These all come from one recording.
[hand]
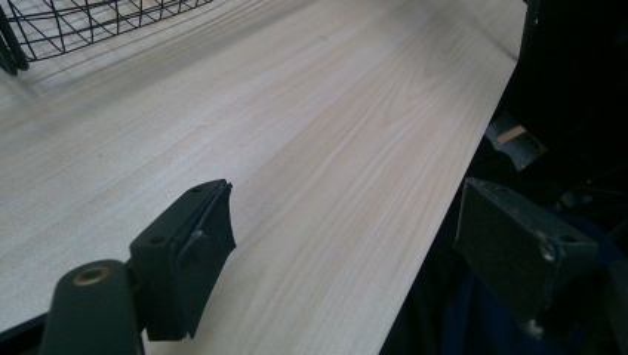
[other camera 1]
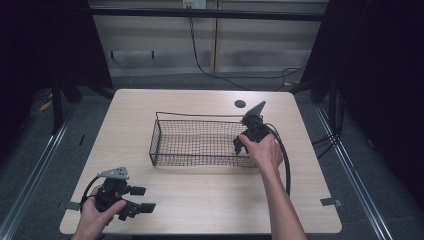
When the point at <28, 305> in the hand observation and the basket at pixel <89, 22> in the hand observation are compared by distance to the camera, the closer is the point at <28, 305> in the hand observation.
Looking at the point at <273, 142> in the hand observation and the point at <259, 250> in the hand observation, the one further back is the point at <273, 142> in the hand observation.
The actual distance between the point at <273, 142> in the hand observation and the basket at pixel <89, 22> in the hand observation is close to 116 mm.
